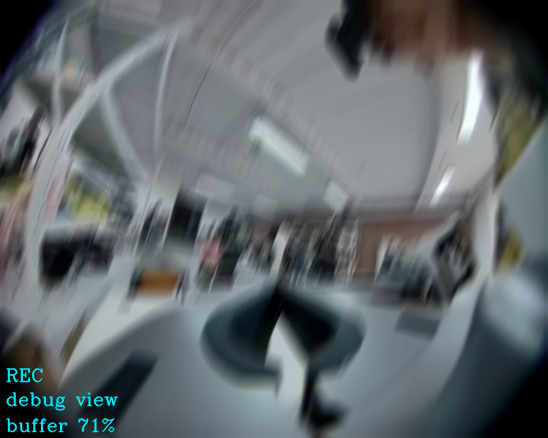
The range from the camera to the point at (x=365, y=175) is 2.62 m.
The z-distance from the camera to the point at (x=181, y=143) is 2.26 m.
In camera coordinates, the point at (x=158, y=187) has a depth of 4.18 m.
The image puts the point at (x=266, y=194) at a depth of 4.95 m.
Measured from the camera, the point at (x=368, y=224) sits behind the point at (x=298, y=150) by 1.47 m.
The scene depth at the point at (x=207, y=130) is 2.10 m.
